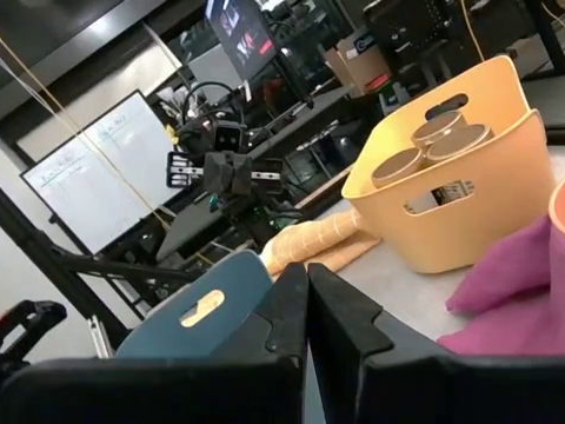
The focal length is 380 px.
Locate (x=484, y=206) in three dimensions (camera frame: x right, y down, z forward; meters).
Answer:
(0.173, -0.005, 0.331)

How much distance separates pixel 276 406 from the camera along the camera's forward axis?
0.036m

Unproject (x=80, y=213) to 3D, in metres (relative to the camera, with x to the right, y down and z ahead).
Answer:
(-1.582, 0.014, 2.919)

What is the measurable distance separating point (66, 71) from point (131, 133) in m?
0.803

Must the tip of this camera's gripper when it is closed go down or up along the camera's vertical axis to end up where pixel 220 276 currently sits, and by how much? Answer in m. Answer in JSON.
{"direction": "down", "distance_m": 0.057}

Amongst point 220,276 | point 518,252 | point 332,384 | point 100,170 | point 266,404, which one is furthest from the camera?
point 100,170

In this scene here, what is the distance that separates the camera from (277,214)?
0.806 metres

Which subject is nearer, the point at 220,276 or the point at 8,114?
the point at 220,276

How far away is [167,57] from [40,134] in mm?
1224

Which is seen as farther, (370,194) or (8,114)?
(8,114)

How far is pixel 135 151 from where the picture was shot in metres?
2.931

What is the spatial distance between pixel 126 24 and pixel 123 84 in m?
0.480

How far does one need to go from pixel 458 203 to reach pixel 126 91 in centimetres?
333.5

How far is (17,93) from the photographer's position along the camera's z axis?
2957mm

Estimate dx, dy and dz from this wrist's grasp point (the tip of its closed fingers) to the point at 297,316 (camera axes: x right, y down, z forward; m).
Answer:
(-0.005, 0.001, -0.038)

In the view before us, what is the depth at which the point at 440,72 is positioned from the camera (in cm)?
250.1

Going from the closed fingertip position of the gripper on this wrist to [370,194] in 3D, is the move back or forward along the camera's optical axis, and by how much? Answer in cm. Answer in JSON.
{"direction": "forward", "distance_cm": 24.5}

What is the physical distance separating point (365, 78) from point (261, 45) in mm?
1550

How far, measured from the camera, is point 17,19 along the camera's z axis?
9.491 ft

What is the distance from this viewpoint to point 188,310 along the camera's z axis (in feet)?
1.470

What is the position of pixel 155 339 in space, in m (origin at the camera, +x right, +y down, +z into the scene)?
(-0.150, 0.151, 0.442)

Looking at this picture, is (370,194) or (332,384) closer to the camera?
(332,384)

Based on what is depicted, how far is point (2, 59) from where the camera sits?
290.4 cm

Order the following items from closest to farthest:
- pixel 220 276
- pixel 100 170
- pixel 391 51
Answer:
pixel 220 276
pixel 391 51
pixel 100 170

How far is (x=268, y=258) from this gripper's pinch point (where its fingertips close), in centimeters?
51.5

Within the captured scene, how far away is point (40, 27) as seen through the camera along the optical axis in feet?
9.635

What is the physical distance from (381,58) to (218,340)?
2.581 metres
